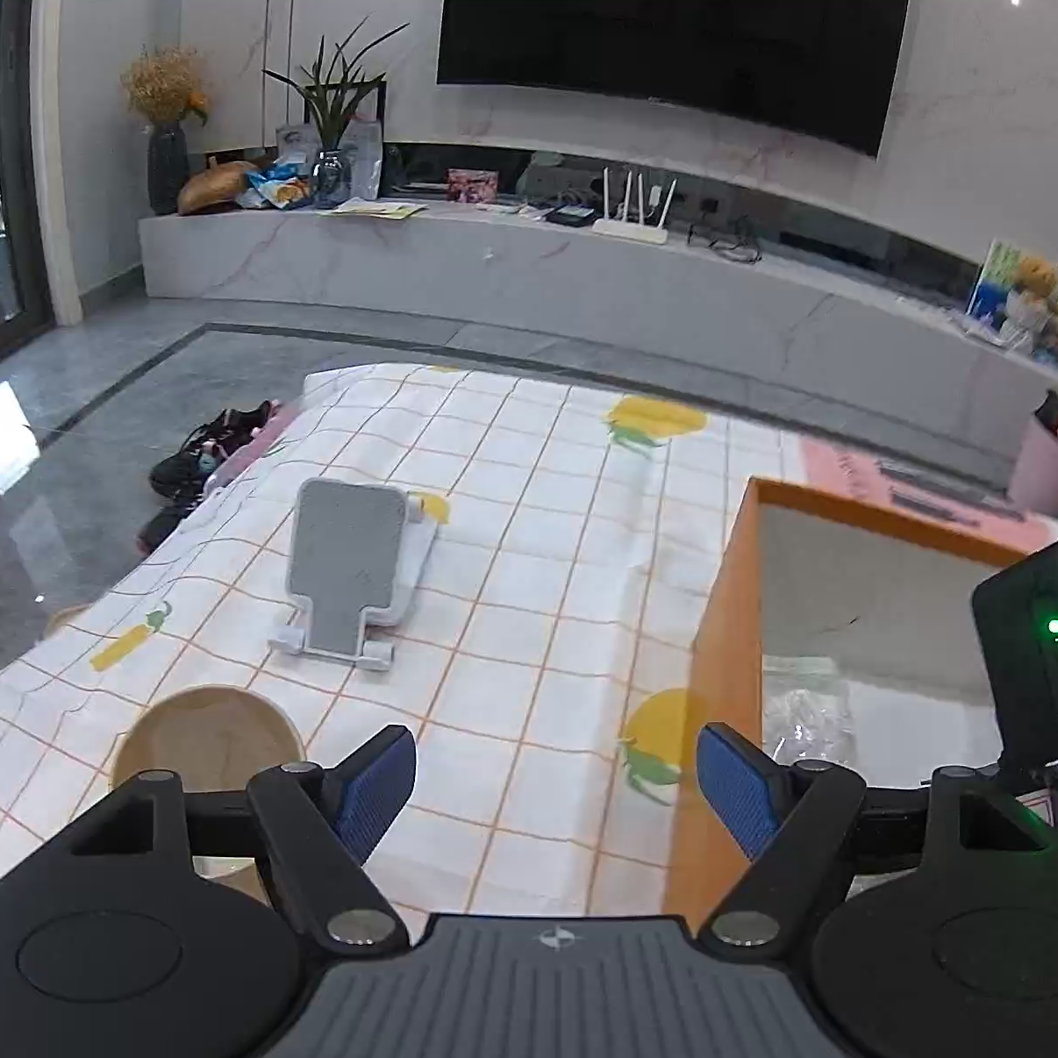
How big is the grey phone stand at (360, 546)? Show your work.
Physical size ~ 9.4 cm
Edges: (337, 660), (374, 484)
Size in pixels = sqrt((374 - 337)**2 + (660 - 484)**2) = 180 px
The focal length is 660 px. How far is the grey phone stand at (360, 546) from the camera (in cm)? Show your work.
Depth = focal length * physical size / size in pixels = 660 * 9.4 / 180 = 34.5 cm
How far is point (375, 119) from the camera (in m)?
1.528
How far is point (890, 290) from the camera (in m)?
1.560
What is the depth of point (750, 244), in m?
1.591
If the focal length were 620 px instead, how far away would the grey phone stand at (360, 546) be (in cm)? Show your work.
Depth = focal length * physical size / size in pixels = 620 * 9.4 / 180 = 32.4 cm
